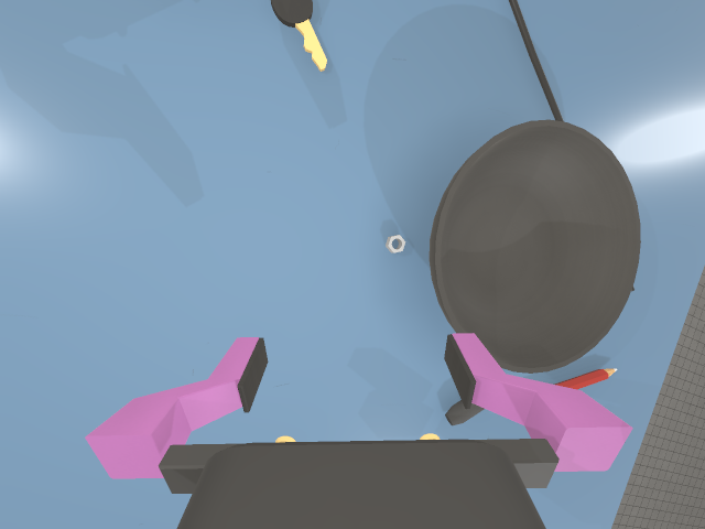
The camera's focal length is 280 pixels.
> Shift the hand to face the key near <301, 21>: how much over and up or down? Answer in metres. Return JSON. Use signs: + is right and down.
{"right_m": -0.027, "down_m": -0.132}
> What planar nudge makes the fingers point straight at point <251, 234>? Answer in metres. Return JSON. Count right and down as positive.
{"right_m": -0.054, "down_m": -0.032}
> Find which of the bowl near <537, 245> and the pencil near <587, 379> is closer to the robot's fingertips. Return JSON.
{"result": "bowl"}
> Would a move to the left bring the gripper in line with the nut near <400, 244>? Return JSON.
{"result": false}
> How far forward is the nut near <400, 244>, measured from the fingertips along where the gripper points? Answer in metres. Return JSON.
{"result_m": 0.066}
